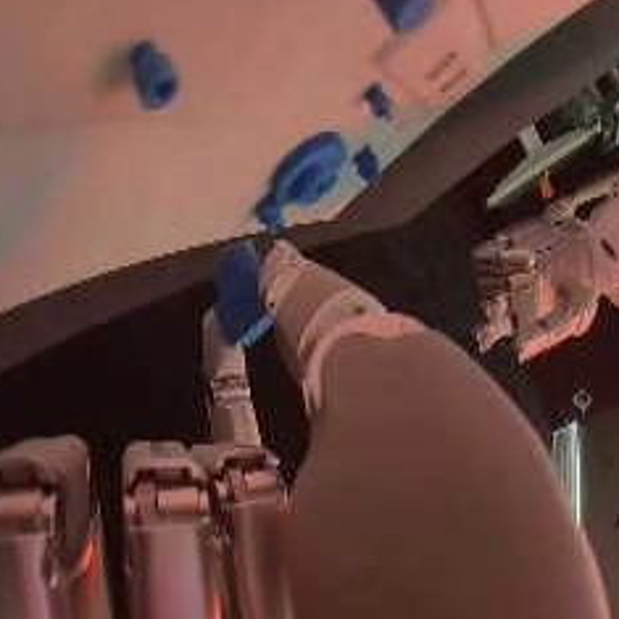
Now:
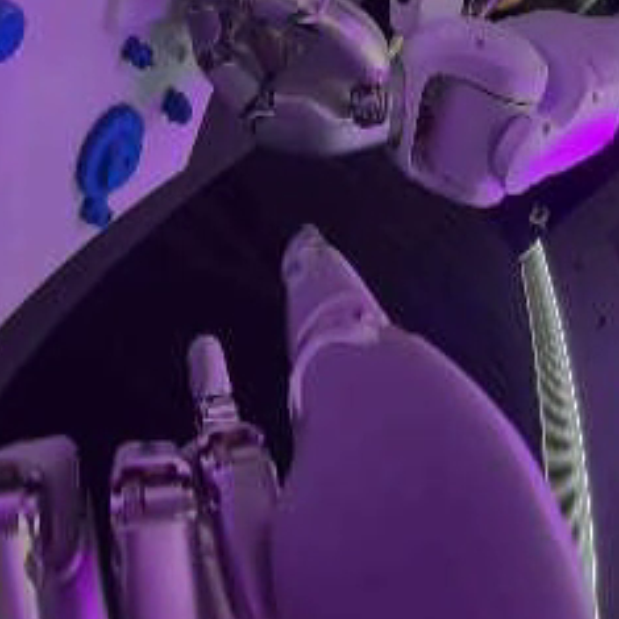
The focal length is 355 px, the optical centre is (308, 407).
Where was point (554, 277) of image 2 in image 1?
[584, 465]
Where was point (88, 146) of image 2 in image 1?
[301, 151]
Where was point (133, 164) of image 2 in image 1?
[323, 192]
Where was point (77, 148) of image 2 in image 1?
[290, 147]
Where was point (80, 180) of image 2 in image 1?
[276, 176]
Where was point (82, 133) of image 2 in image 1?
[301, 137]
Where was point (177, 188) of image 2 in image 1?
[313, 234]
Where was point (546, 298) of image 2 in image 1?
[572, 482]
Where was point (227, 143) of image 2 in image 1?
[362, 217]
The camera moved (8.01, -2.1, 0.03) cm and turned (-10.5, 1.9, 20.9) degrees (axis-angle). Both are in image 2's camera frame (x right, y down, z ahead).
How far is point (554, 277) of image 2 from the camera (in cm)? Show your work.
Same point in image 1: (584, 465)
Lens distortion: too large to triangulate
Depth ≈ 200.7 cm
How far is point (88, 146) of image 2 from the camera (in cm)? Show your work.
Same point in image 1: (301, 151)
Lens distortion: too large to triangulate
Depth ≈ 18.5 cm
